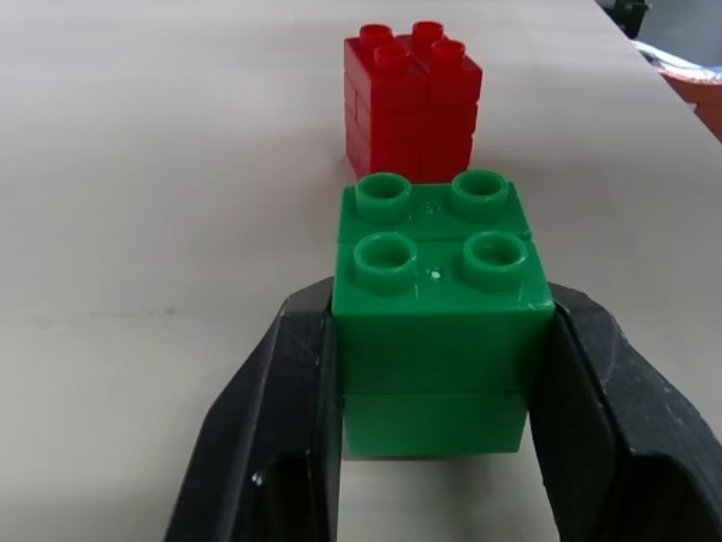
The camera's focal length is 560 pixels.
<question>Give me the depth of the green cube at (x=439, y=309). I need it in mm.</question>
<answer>Estimated at 79mm.</answer>
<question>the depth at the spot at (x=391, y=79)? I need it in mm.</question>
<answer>137mm.</answer>
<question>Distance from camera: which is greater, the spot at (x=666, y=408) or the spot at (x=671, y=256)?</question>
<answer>Farther: the spot at (x=671, y=256)</answer>
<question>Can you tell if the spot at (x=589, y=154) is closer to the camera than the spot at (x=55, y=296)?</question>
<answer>no</answer>
